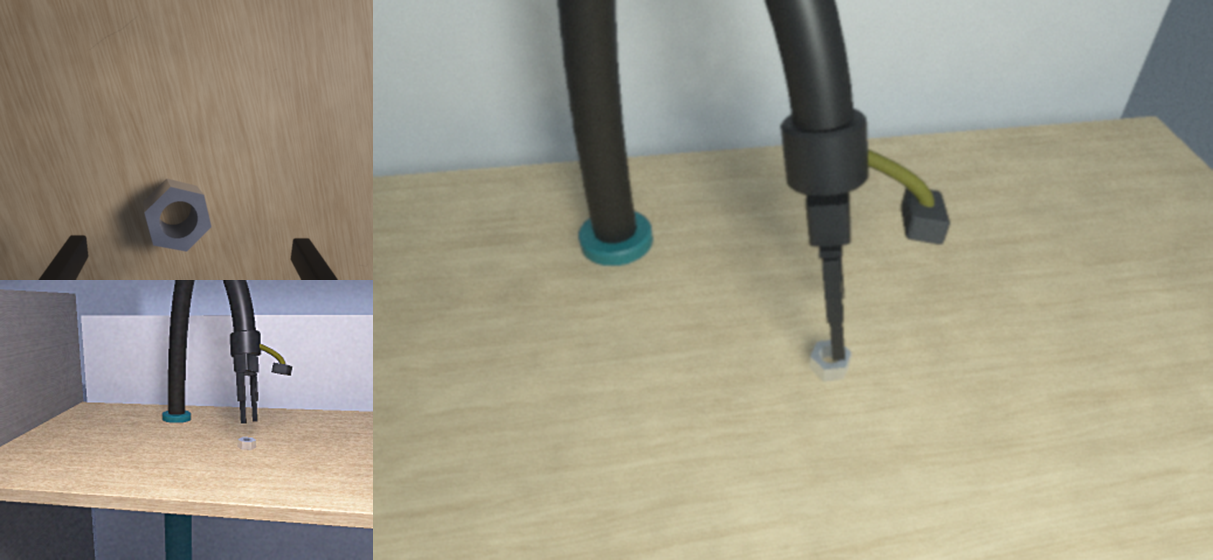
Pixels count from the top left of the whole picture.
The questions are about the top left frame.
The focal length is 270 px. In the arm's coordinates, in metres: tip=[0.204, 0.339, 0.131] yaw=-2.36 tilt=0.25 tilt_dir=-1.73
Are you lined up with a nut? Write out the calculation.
Nut: pixel (183, 230)
Spot straight below the gripper: (170, 201)
Error right in the image ~ 0.008 m
Error up in the image ~ -0.016 m
Image right, in the arm's axes = (cos(yaw), sin(yaw)) = (cos(-2.36), sin(-2.36)) = (-0.710, -0.704)
Image up, in the arm's axes = (-sin(yaw), cos(yaw)) = (0.704, -0.710)
Move = error right * image right + error up * image up = 0.008 * (-0.710, -0.704) + (-0.016) * (0.704, -0.710) = (-0.017, 0.006) m
Target = tip + move = (0.204, 0.339) + (-0.017, 0.006) = (0.187, 0.345) m
Length of the move = sqrt((-0.017)**2 + 0.006**2) = 0.018 m
Lined up (within 0.02 m)? 0.018 < 0.02, so yes
